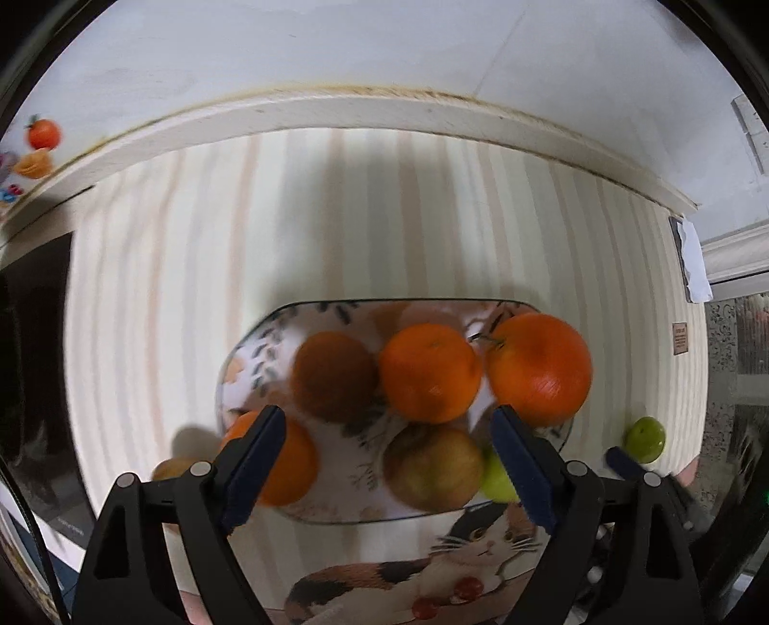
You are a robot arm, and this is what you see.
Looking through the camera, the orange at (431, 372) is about 15.9 cm away.
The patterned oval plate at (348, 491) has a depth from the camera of 19.2 cm.
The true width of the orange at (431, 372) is 5.7 cm.
